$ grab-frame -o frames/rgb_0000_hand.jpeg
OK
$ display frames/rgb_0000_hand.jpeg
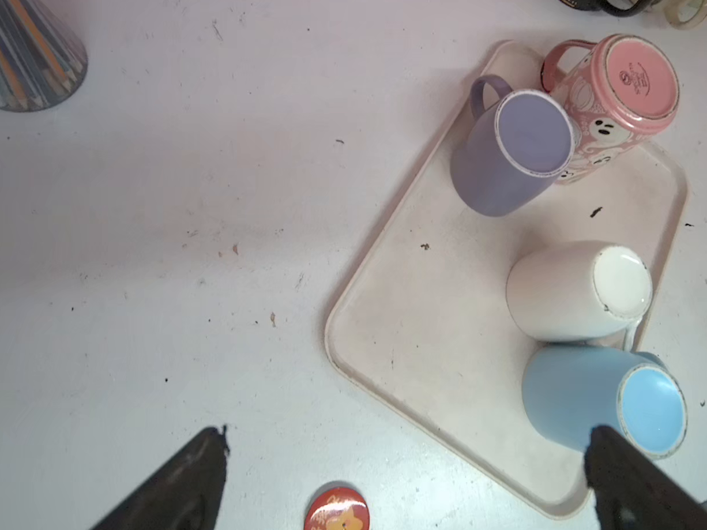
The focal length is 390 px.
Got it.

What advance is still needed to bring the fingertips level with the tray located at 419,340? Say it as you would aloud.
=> Two hundred four millimetres.
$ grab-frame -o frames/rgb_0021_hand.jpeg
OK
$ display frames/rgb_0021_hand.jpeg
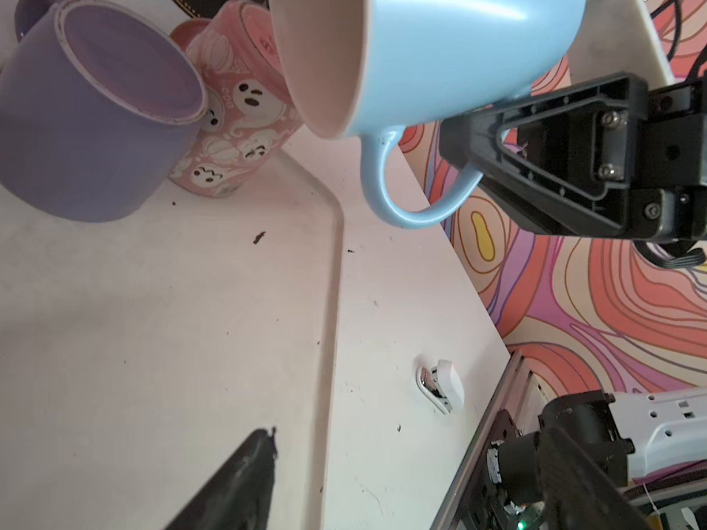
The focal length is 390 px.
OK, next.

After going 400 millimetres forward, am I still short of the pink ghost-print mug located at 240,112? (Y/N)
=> N.
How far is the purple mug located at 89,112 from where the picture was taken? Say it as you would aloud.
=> One hundred eighty-two millimetres.
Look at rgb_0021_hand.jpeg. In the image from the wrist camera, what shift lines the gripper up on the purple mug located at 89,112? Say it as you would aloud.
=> Left one hundred forty-seven millimetres and up fifty-three millimetres.
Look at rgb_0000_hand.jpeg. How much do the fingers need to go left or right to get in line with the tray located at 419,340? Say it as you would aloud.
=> Right fifteen millimetres.
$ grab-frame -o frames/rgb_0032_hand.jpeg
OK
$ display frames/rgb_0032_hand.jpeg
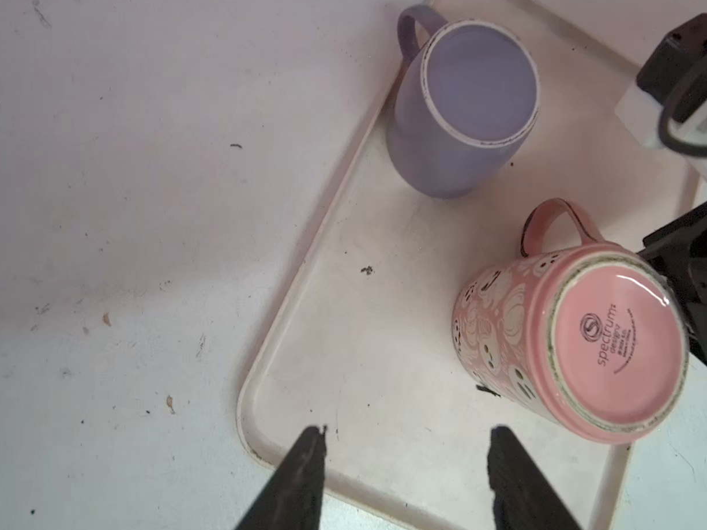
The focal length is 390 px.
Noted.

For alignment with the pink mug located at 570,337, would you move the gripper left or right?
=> Right.
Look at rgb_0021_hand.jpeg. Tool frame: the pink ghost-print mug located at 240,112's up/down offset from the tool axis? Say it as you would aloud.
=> Up thirty-eight millimetres.
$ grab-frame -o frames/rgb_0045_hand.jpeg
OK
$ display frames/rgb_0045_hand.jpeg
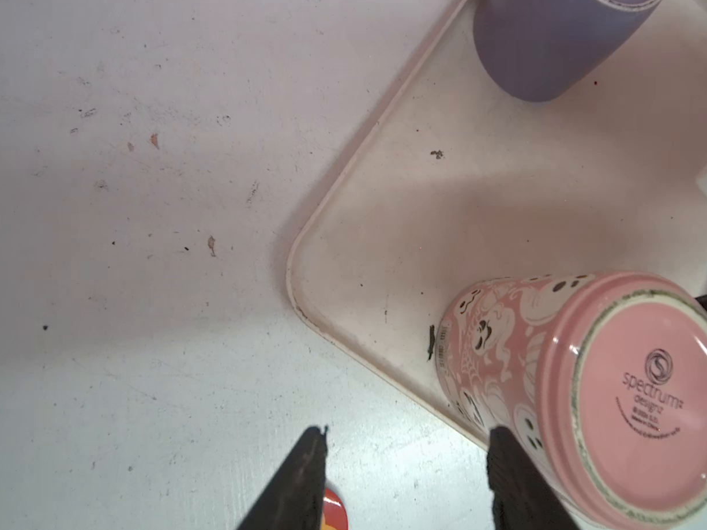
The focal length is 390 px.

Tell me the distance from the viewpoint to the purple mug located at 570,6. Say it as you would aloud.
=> One hundred ninety-nine millimetres.
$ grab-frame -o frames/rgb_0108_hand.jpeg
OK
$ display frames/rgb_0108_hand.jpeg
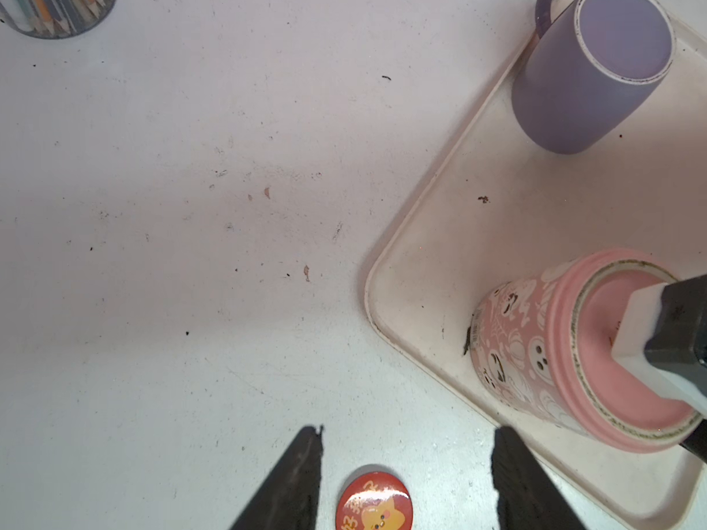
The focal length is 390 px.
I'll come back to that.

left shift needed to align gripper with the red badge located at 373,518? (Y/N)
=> Y.
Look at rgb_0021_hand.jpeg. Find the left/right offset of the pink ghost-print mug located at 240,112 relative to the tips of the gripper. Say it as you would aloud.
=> Left one hundred eight millimetres.
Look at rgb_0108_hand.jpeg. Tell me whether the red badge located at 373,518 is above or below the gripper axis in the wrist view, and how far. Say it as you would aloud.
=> Down one hundred seventy-four millimetres.
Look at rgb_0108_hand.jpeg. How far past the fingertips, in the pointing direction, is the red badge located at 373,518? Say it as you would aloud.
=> Eighty-two millimetres.
